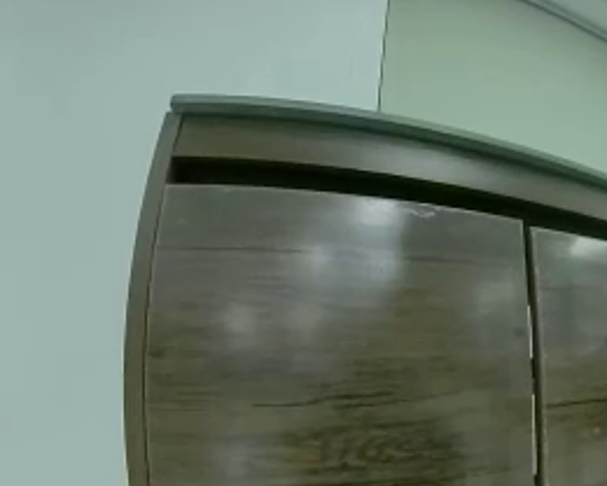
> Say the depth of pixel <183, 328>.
11.6in.
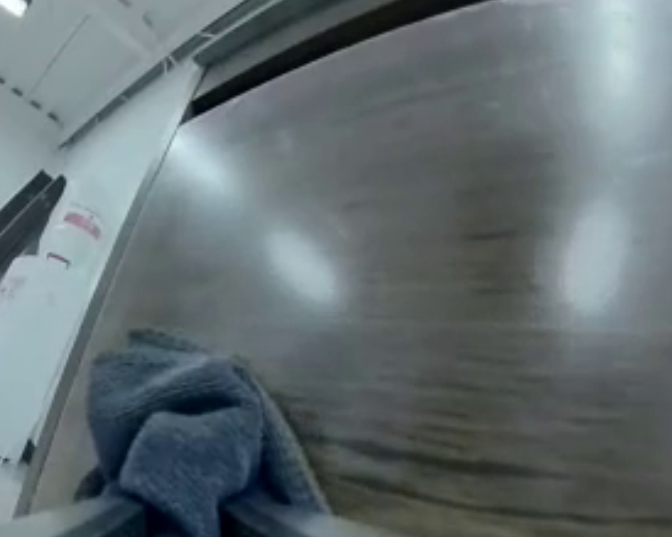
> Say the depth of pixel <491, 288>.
4.0in.
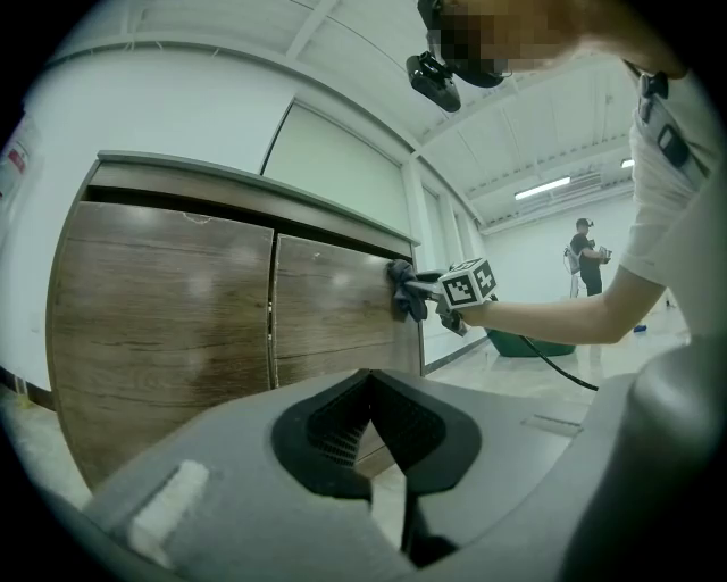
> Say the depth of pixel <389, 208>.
64.7in.
